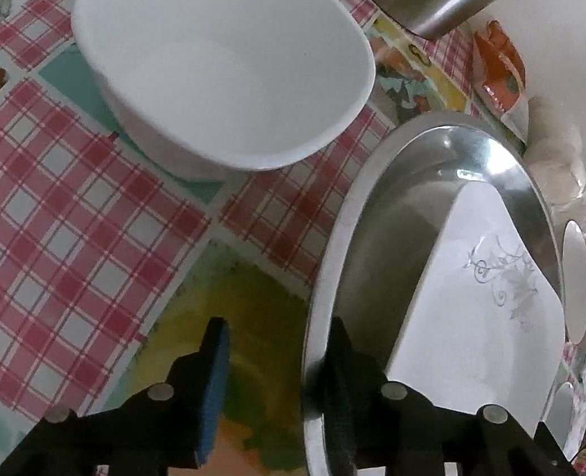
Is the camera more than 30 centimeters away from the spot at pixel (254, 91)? no
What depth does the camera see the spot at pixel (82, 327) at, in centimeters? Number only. 11.8
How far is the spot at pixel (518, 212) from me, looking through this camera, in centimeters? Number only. 19.4
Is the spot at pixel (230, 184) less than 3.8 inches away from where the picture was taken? no
